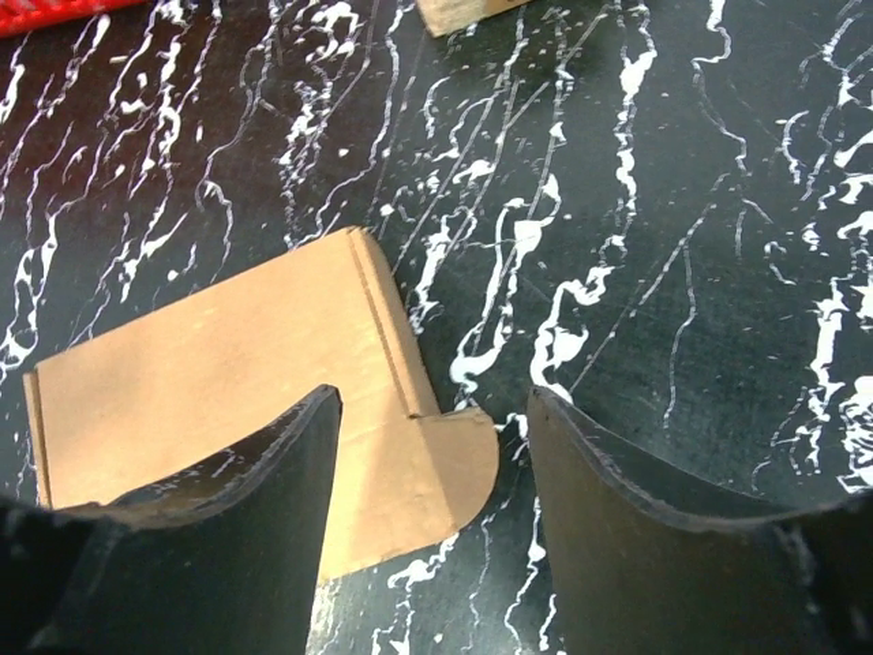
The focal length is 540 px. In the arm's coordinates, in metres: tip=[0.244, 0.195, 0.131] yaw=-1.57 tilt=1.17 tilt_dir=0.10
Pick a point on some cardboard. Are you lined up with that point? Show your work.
Cardboard: pixel (131, 405)
Where the gripper would land, going straight down: (485, 433)
Offset right in the image ≈ -0.159 m
Offset up in the image ≈ 0.014 m
Image right, in the arm's axes = (cos(yaw), sin(yaw)) = (cos(-1.57), sin(-1.57)) = (0.001, -1.000)
Image up, in the arm's axes = (-sin(yaw), cos(yaw)) = (1.000, 0.001)
Move = offset right * image right + offset up * image up = -0.159 * (0.001, -1.000) + 0.014 * (1.000, 0.001) = (0.014, 0.159) m
Target = tip + move = (0.244, 0.195) + (0.014, 0.159) = (0.258, 0.354) m
Distance to move = sqrt(0.014^2 + 0.159^2) = 0.160 m
Lined up (within 0.02 m)? 0.160 >= 0.02, so no
